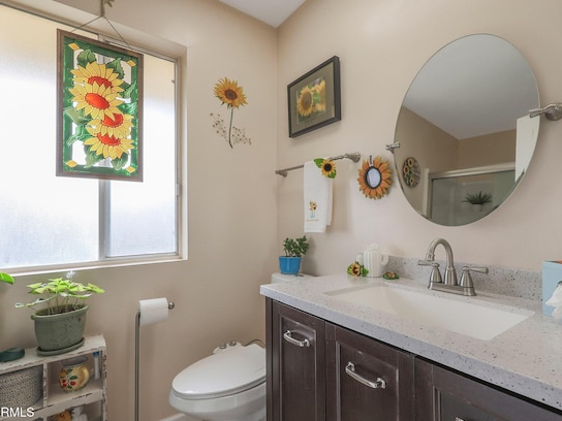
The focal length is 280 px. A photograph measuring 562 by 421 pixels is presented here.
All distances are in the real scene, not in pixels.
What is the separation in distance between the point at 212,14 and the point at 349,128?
45.5 inches

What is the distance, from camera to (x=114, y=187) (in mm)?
1594

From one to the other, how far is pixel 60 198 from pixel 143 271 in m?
0.54

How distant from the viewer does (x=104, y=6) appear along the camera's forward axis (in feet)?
4.83

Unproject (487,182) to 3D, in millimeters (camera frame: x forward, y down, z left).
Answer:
(980, -101, -736)

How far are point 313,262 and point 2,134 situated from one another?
1.67 meters

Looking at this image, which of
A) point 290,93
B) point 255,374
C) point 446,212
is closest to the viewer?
point 446,212

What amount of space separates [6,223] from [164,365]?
105 cm

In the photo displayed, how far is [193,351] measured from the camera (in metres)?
1.69

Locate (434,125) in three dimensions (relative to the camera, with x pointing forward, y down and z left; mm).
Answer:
(1150, -353, -638)

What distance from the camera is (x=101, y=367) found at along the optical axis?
1.29 metres

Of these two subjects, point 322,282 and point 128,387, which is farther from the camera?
point 128,387

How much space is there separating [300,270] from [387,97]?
3.59 ft

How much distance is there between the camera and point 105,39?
1.59 m

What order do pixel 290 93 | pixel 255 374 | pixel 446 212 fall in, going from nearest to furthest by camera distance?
1. pixel 446 212
2. pixel 255 374
3. pixel 290 93

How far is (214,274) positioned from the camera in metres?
1.77

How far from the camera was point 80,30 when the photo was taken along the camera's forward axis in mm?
1531

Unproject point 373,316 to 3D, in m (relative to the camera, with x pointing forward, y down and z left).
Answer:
(0.77, 0.29, -0.26)

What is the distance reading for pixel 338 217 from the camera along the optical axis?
61.5 inches

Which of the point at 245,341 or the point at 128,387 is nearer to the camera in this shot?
the point at 128,387

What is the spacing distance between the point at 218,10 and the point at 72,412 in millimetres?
2282

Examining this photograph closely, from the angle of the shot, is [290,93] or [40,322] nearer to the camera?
[40,322]

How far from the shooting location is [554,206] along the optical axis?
84 centimetres
